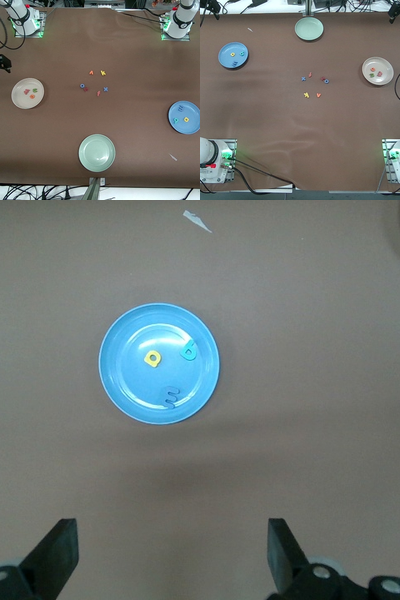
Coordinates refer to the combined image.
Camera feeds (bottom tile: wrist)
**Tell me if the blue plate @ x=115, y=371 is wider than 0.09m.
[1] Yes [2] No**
[1]

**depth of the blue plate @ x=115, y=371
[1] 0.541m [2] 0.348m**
[1]

